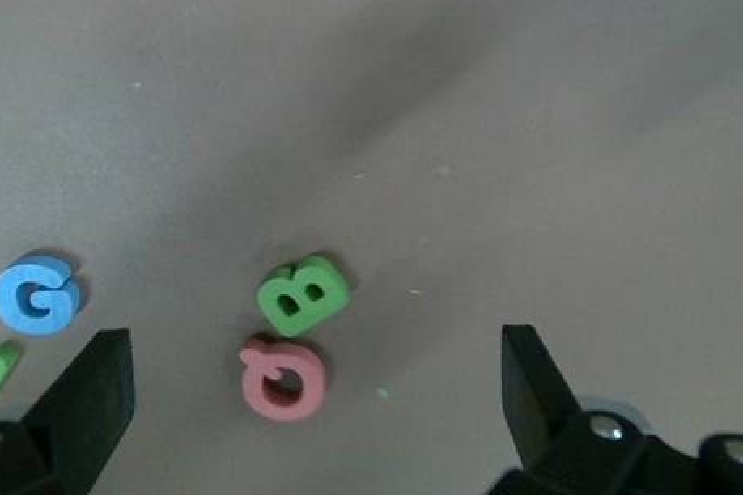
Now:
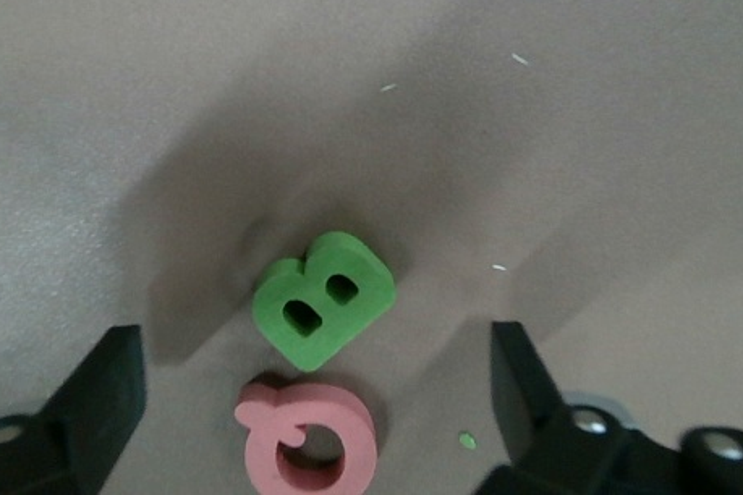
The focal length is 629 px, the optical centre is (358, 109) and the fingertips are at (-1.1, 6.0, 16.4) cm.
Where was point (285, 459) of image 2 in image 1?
[267, 386]
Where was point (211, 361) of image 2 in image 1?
[227, 321]
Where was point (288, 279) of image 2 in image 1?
[281, 282]
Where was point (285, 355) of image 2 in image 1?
[275, 325]
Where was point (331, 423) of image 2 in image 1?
[297, 369]
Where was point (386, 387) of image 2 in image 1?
[335, 352]
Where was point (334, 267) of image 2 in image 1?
[311, 279]
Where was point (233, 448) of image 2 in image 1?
[235, 375]
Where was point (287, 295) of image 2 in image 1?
[280, 291]
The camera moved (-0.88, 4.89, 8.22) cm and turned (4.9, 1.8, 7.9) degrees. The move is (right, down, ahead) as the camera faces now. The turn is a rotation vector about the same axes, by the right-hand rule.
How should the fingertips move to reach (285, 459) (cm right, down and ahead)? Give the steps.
Same point in image 1: (267, 386)
Lens distortion: small
With the camera's turn undone = (267, 386) rotated by (-4.9, -1.8, -7.9) degrees = (287, 466)
Shift in y = 466 − 459 = 7 px, too small to triangulate
Depth by eye ≈ 16.1 cm
Right of the camera = (x − centre x) × depth ÷ focal length = (285 − 358) × 16.1 ÷ 629 = -1.9 cm
Down from the camera = (y − centre y) × depth ÷ focal length = (459 − 109) × 16.1 ÷ 629 = 9.0 cm
From the fingertips = (right, down, depth) − fingertips = (-1.9, 9.0, 16.1) − (-1.1, 6.0, 16.4) = (-0.8, 3.0, -0.3) cm
Is that point where the fingertips would close? no
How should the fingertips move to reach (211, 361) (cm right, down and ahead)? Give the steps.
Same point in image 1: (227, 321)
Lens distortion: small
With the camera's turn undone = (227, 321) rotated by (-4.9, -1.8, -7.9) degrees = (237, 403)
Shift in y = 403 − 361 = 42 px
Pixels from centre = 403 − 109 = 294 px
Depth = (focal length × move down − pixels from centre × move ahead) ÷ shift = (629 × 4.89 − 294 × 8.22) ÷ 42 = (3075.81 − 2416.68) ÷ 42 = 659.13 ÷ 42 = 15.7 cm
Right of the camera = (x − centre x) × depth ÷ focal length = (211 − 358) × 15.7 ÷ 629 = -3.7 cm
Down from the camera = (y − centre y) × depth ÷ focal length = (361 − 109) × 15.7 ÷ 629 = 6.3 cm
From the fingertips = (right, down, depth) − fingertips = (-3.7, 6.3, 15.7) − (-1.1, 6.0, 16.4) = (-2.6, 0.3, -0.7) cm
Is that point where the fingertips would close? maybe
